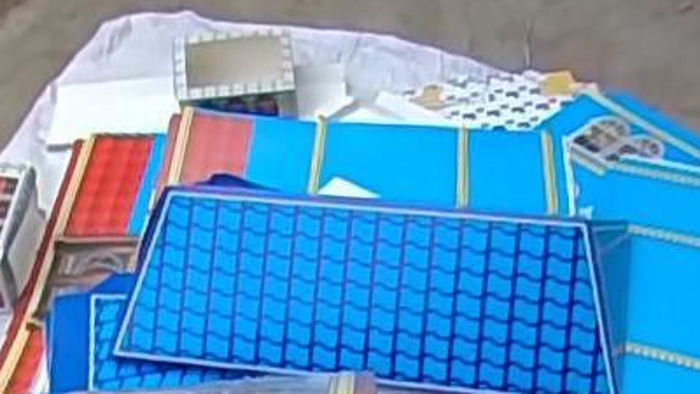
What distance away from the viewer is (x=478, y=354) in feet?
3.42

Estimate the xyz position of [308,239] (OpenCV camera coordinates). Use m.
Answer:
(-0.042, 0.044, 1.089)

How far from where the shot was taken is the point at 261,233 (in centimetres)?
109.8

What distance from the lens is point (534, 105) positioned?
1.47 metres

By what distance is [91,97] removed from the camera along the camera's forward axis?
1474mm

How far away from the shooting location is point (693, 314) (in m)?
1.19

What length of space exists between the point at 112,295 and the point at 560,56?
75.6 cm

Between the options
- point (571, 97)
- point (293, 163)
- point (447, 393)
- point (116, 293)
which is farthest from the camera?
point (571, 97)

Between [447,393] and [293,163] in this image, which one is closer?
[447,393]

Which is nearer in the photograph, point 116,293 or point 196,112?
point 116,293

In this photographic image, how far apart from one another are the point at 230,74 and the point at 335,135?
175 mm

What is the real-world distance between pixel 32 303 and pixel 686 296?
0.75m

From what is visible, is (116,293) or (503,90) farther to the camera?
(503,90)

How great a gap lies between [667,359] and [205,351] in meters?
0.48

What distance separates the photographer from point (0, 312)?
1.18 m

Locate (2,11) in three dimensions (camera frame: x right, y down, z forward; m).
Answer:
(-0.572, -0.303, 1.779)

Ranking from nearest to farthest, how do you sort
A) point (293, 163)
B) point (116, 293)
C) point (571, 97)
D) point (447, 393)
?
point (447, 393)
point (116, 293)
point (293, 163)
point (571, 97)

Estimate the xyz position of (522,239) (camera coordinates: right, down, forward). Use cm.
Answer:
(17.4, 4.3, 105.4)

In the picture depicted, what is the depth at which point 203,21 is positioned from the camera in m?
1.57

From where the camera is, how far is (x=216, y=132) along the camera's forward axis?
1389 mm

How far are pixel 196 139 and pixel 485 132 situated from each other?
0.38 meters

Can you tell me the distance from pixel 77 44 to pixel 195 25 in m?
0.18

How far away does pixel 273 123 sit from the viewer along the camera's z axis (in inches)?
54.66
